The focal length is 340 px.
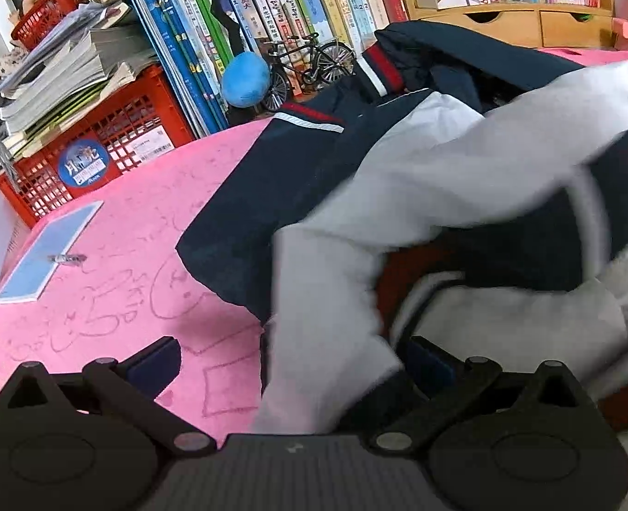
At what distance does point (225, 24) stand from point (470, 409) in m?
0.489

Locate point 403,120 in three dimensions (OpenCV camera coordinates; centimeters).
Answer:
(7.5, -11.1, 26.3)

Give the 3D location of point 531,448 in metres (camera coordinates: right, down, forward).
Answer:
(0.044, 0.038, 0.050)

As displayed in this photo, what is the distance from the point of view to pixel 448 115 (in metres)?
0.249

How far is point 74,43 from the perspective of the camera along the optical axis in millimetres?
292

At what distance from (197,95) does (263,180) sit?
241 millimetres

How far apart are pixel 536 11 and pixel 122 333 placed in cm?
70.9

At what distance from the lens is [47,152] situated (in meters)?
0.398

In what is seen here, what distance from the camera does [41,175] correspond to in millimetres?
423

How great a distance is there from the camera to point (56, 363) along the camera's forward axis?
0.734 feet

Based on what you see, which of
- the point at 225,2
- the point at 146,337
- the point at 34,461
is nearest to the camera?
the point at 34,461

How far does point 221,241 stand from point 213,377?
0.310 ft

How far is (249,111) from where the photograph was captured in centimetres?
44.3

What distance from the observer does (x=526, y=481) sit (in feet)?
0.139

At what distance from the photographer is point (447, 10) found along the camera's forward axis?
1.256ft

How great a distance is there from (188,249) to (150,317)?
5.8 cm

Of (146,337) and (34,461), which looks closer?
(34,461)

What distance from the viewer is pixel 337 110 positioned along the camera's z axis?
1.154 ft

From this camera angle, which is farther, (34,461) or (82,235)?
(82,235)

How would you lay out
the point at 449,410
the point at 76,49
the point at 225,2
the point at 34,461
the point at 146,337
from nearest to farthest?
the point at 34,461
the point at 449,410
the point at 146,337
the point at 76,49
the point at 225,2

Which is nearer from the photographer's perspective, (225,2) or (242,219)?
(242,219)

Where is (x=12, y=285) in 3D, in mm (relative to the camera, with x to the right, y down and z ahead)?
(-434, 43, 355)

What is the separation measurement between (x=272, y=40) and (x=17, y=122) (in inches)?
15.23
